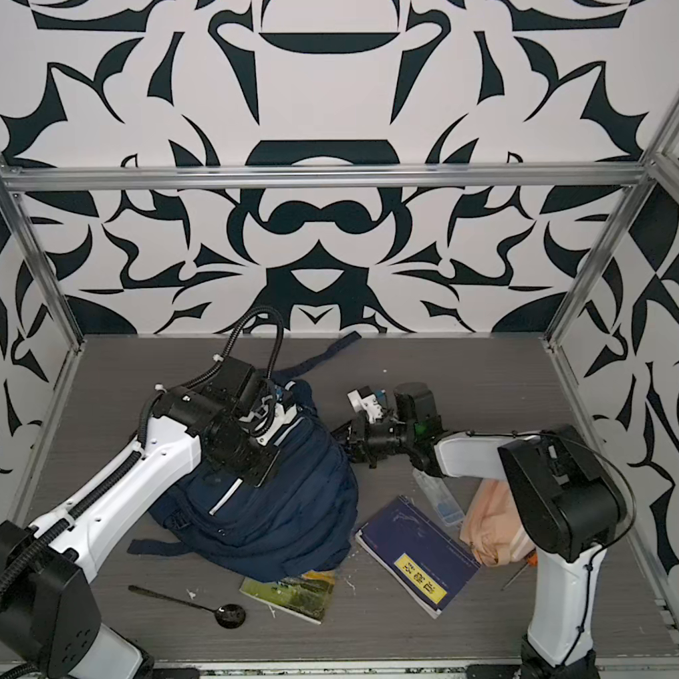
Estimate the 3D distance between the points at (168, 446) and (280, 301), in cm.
72.6
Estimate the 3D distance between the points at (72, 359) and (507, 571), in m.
1.077
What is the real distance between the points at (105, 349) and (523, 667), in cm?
106.2
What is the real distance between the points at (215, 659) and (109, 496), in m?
0.452
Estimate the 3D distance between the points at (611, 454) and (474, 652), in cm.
56.5
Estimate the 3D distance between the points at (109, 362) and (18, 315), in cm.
23.2
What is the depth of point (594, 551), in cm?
56.2
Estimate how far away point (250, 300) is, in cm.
121.3
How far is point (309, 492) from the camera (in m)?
0.805
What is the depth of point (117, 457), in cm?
51.6
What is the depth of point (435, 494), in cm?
96.0
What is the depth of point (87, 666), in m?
0.544
